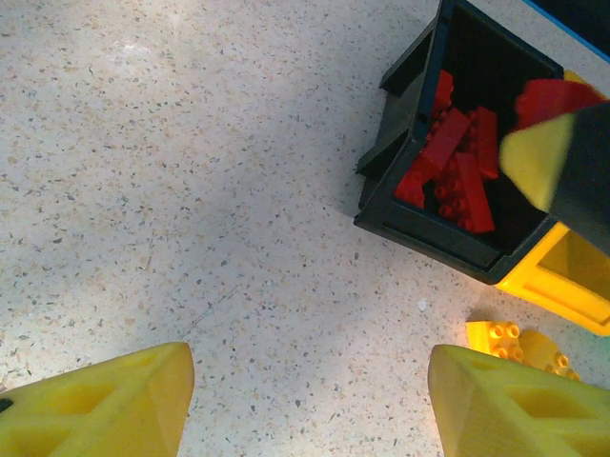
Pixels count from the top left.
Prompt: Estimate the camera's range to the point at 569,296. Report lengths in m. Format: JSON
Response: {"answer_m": 0.280}

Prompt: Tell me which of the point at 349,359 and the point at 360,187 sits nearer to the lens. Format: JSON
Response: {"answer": "point at 349,359"}

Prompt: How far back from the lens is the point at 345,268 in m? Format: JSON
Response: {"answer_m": 0.263}

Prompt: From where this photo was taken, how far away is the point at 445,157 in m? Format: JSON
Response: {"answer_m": 0.280}

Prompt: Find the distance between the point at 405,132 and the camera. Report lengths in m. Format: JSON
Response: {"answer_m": 0.226}

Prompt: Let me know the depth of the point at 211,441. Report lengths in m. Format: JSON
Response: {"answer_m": 0.203}

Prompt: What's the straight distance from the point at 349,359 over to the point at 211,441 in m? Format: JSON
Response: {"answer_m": 0.097}

